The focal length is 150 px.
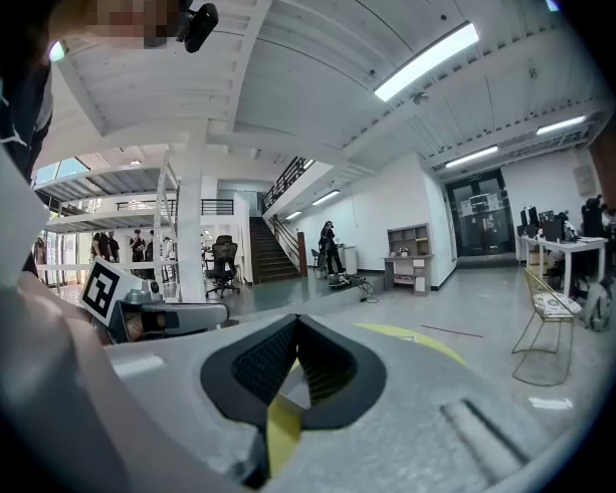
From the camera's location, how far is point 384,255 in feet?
11.256

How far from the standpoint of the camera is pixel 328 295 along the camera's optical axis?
2.388 m

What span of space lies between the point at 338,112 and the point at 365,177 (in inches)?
89.00

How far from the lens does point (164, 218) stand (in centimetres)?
110.7

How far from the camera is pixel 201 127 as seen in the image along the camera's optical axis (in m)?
1.425

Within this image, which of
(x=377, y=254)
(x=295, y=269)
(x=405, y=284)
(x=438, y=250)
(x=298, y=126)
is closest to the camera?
(x=298, y=126)

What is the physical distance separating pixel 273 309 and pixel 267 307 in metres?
0.121

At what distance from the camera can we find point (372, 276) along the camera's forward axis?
10.724 ft

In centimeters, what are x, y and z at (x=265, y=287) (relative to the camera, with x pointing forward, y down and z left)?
(322.5, 91.6, 92.6)

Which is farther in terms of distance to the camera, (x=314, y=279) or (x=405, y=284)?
(x=314, y=279)

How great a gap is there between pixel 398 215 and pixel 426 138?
1706 millimetres

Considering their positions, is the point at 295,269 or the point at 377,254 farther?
the point at 295,269

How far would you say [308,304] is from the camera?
2187 millimetres

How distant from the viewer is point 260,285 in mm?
3439

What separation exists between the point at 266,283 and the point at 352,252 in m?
2.319

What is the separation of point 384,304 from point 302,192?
3.399 m

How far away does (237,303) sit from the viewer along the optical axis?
220.3cm

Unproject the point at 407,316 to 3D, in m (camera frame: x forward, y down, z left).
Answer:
(1.827, 0.987, -1.391)

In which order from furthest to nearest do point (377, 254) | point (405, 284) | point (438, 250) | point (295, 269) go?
point (295, 269), point (377, 254), point (405, 284), point (438, 250)

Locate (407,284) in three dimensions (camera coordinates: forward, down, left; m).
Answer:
(2.964, 0.842, -2.168)

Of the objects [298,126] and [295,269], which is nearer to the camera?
[298,126]

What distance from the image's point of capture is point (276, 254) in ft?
15.276

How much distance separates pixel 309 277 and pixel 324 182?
250.0 centimetres
